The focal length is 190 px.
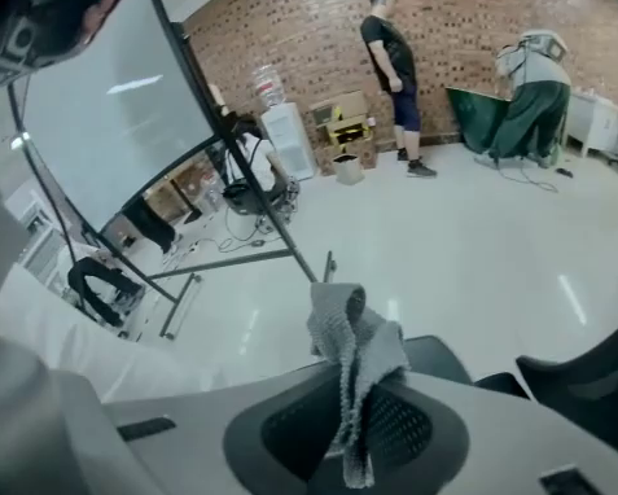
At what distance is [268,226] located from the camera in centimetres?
177.7

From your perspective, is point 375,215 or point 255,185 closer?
point 255,185

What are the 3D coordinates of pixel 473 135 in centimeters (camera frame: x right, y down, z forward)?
(154.2, -117.5, 138.0)

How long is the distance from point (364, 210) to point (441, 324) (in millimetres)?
1008

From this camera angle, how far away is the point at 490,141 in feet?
4.121

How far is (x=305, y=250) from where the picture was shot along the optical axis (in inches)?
54.48

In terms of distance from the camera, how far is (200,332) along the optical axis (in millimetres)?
1256

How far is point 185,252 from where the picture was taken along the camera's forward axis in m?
2.392

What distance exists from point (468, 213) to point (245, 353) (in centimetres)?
161.9

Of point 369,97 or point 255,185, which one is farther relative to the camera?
point 369,97

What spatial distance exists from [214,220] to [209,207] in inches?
15.63

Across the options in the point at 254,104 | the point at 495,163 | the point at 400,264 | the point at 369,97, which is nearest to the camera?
the point at 400,264

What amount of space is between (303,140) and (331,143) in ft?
1.160

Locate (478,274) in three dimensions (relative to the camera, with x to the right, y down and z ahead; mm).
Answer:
(818, 116, 723)

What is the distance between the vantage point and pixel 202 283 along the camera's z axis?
5.482 ft

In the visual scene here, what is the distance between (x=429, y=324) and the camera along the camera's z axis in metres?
0.685

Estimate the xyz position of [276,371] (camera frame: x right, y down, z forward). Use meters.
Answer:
(-0.176, 0.583, 0.842)

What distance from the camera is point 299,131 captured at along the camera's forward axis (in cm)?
208.5

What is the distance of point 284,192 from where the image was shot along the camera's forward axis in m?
1.747

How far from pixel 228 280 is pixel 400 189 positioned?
156.3 centimetres

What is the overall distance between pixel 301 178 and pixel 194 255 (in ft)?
5.013

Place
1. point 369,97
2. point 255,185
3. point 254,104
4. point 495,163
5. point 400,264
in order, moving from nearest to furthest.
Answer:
point 255,185, point 400,264, point 495,163, point 369,97, point 254,104

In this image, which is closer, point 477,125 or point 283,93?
point 477,125
